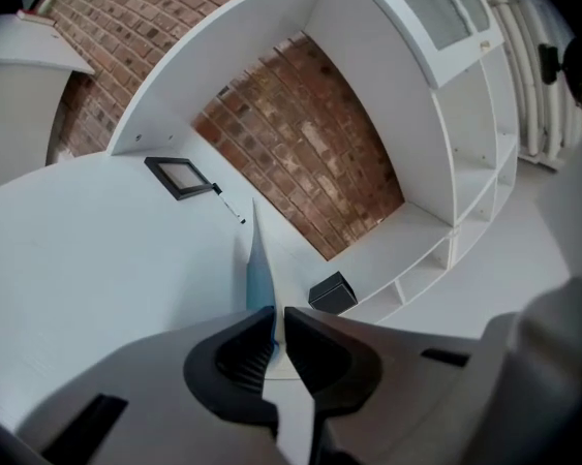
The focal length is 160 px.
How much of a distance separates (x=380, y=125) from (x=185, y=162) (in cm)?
57.9

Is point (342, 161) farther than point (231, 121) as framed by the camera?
Yes

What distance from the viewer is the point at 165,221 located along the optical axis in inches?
8.05

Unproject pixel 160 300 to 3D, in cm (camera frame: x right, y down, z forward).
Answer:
(-14.3, 7.6, 13.2)

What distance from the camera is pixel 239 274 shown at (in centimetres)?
28.2

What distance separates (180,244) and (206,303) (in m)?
0.098

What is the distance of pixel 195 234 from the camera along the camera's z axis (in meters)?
0.248

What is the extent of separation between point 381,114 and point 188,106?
0.506 m

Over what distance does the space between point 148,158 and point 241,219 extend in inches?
10.71

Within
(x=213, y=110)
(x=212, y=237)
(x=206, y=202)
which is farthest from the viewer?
(x=213, y=110)

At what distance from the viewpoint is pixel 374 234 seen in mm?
592

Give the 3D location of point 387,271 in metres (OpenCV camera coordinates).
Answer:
(0.316, 0.127, 0.468)

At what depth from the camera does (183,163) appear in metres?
0.332

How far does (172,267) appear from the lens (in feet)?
0.559

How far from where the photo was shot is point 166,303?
0.447 ft

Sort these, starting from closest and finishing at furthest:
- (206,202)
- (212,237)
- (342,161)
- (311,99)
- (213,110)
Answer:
(212,237) < (206,202) < (213,110) < (311,99) < (342,161)

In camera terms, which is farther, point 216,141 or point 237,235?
point 216,141

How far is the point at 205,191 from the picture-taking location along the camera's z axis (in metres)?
0.361

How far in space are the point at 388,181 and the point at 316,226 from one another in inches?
14.51

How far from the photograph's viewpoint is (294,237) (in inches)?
22.58

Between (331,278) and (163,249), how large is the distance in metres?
0.457

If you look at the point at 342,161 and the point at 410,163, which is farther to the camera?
the point at 342,161

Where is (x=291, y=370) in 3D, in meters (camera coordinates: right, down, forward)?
(0.004, 0.226, 0.208)
